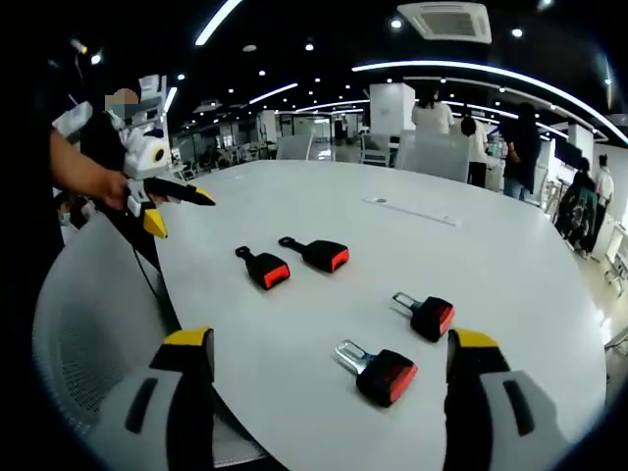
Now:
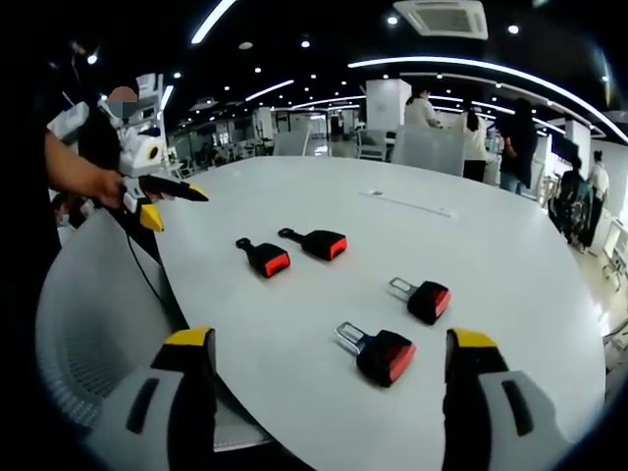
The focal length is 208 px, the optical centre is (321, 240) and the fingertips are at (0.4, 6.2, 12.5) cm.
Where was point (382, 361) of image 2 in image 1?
[383, 381]
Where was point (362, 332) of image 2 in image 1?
[363, 350]
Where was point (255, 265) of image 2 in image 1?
[254, 276]
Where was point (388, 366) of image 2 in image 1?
[388, 387]
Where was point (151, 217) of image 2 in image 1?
[154, 222]
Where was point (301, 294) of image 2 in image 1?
[301, 308]
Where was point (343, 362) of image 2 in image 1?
[343, 381]
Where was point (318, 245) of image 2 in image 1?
[319, 256]
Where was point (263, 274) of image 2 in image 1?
[262, 285]
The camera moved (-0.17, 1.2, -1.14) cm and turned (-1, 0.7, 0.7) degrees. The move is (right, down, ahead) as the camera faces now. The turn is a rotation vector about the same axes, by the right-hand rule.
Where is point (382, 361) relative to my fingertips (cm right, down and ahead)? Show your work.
Match in image 1: (383, 381)
Lens distortion: too large to triangulate
Estimated depth ≈ 16.5 cm
Right of the camera ≈ 5.8 cm
Down from the camera ≈ 11.3 cm
From the fingertips = (right, down, depth) − fingertips = (5.8, 11.3, 16.5) − (0.4, 6.2, 12.5) = (5.4, 5.1, 4.0) cm
Would the fingertips close on that exact spot? no
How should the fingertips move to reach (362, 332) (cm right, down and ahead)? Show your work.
Match in image 1: (363, 350)
Lens distortion: too large to triangulate
Estimated depth ≈ 21.4 cm
Right of the camera ≈ 4.7 cm
Down from the camera ≈ 10.2 cm
From the fingertips = (right, down, depth) − fingertips = (4.7, 10.2, 21.4) − (0.4, 6.2, 12.5) = (4.3, 4.0, 8.9) cm
Would the fingertips close on that exact spot? no
